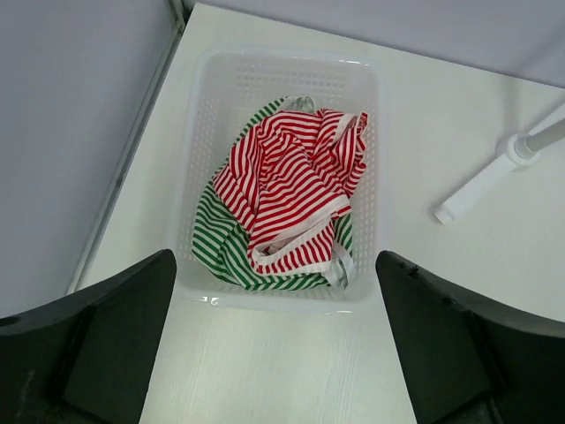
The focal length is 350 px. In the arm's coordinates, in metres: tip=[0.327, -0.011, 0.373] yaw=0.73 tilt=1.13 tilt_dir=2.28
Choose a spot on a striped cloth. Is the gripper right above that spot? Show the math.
Striped cloth: at (221, 238)
Where the gripper would land: (273, 290)
Offset right in the image: about -0.066 m
Offset up in the image: about 0.061 m
Image right, in the arm's axes = (cos(yaw), sin(yaw)) = (cos(0.73), sin(0.73)) = (0.745, 0.667)
Image up, in the arm's axes = (-sin(yaw), cos(yaw)) = (-0.667, 0.745)
Move = offset right * image right + offset up * image up = -0.066 * (0.745, 0.667) + 0.061 * (-0.667, 0.745) = (-0.090, 0.001) m
New position = tip + move = (0.327, -0.011) + (-0.090, 0.001) = (0.237, -0.010) m
Length of the move = sqrt((-0.090)^2 + 0.001^2) = 0.090 m
Lined up (within 0.02 m)? 0.090 >= 0.02, so no
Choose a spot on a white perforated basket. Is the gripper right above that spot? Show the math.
White perforated basket: at (236, 79)
Where the gripper would land: (273, 290)
Offset right in the image: about -0.063 m
Offset up in the image: about 0.311 m
Image right, in the arm's axes = (cos(yaw), sin(yaw)) = (cos(0.73), sin(0.73)) = (0.745, 0.667)
Image up, in the arm's axes = (-sin(yaw), cos(yaw)) = (-0.667, 0.745)
Move = offset right * image right + offset up * image up = -0.063 * (0.745, 0.667) + 0.311 * (-0.667, 0.745) = (-0.254, 0.190) m
New position = tip + move = (0.327, -0.011) + (-0.254, 0.190) = (0.073, 0.179) m
Length of the move = sqrt((-0.254)^2 + 0.190^2) = 0.317 m
Lined up (within 0.02 m)? 0.317 >= 0.02, so no
